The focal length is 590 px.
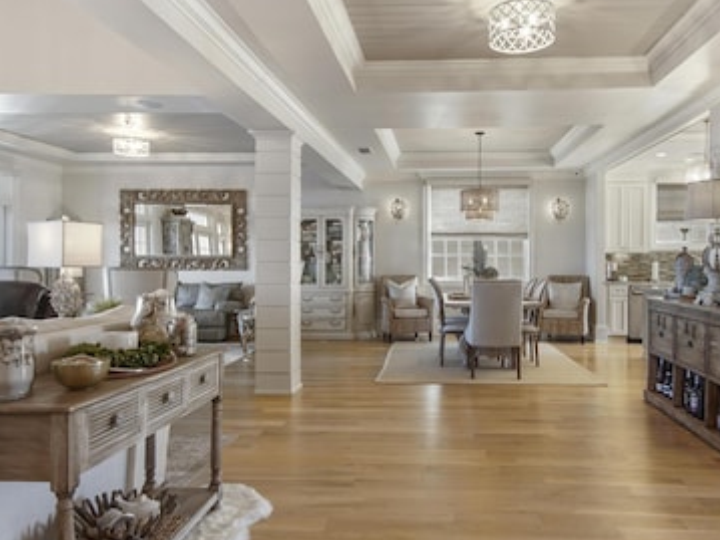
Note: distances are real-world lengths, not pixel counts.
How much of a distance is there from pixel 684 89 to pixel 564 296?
15.1 feet

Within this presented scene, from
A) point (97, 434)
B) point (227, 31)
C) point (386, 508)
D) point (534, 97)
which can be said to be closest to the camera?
point (97, 434)

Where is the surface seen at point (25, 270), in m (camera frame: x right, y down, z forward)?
(-3.46, 0.00, 6.48)

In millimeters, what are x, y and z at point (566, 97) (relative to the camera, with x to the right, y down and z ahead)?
(1698, -1410, 4630)

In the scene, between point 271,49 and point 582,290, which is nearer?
point 271,49

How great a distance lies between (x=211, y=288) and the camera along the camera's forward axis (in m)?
8.61

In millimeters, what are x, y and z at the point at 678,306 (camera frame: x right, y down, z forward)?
(2382, 270, 4153)

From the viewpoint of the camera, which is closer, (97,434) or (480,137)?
(97,434)

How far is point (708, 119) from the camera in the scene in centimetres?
461

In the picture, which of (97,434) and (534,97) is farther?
(534,97)

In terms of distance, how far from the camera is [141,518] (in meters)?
2.38

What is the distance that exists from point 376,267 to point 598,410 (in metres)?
5.45

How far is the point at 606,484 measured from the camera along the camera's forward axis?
301cm

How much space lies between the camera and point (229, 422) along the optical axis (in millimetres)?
4439

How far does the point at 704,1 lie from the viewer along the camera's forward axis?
10.8 ft

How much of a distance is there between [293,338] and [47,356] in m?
3.32

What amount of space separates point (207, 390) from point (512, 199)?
24.5 ft

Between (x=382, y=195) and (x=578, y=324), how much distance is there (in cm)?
371

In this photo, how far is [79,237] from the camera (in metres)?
3.70

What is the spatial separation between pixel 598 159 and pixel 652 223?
1622mm

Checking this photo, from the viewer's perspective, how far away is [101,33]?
15.4ft

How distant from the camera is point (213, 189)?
8920 mm

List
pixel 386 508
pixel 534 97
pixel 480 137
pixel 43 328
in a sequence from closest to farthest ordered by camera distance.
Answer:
pixel 43 328, pixel 386 508, pixel 534 97, pixel 480 137
